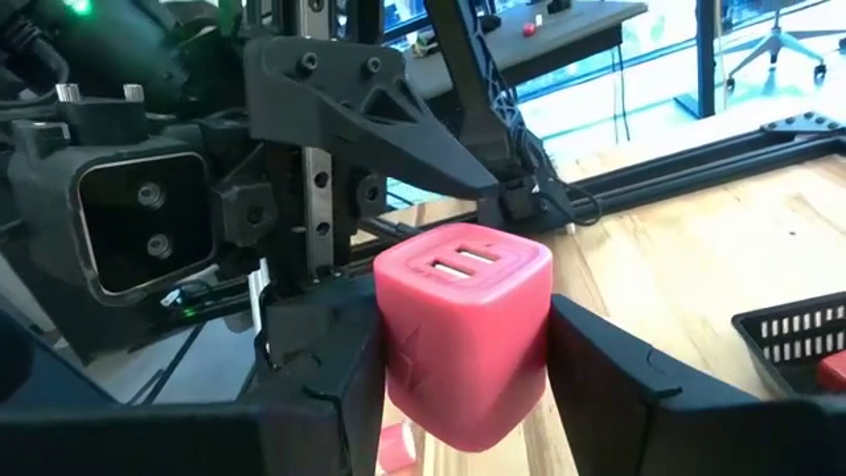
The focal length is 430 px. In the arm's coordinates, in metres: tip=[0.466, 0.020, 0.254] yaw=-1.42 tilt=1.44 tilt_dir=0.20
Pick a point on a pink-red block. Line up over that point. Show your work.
Pink-red block: at (461, 329)
Going straight down, the gripper lands at: (474, 313)
Error right in the picture ≈ 0.000 m
Error up in the picture ≈ -0.021 m
Picture right, in the arm's axes = (cos(yaw), sin(yaw)) = (cos(-1.42), sin(-1.42)) = (0.150, -0.989)
Picture up, in the arm's axes = (-sin(yaw), cos(yaw)) = (0.989, 0.150)
Move = error right * picture right + error up * picture up = 0.000 * (0.150, -0.989) + (-0.021) * (0.989, 0.150) = (-0.021, -0.003) m
Target = tip + move = (0.466, 0.020) + (-0.021, -0.003) = (0.445, 0.017) m
Length of the move = sqrt((-0.021)^2 + (-0.003)^2) = 0.021 m
Already lined up (within 0.02 m)? 0.021 >= 0.02, so no
